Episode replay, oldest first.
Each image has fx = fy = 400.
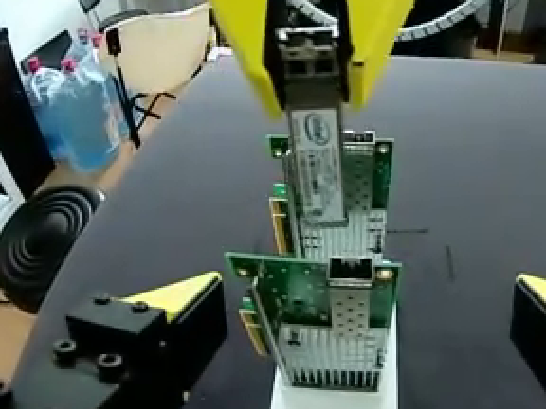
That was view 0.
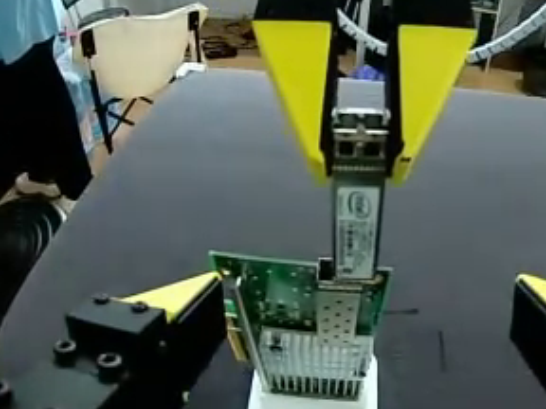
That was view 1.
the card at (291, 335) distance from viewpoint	17 centimeters.
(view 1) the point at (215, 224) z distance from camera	36 centimeters.
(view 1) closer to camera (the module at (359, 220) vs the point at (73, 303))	The module at (359, 220).
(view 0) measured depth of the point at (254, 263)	15 centimeters.
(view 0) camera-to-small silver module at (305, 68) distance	12 centimeters.
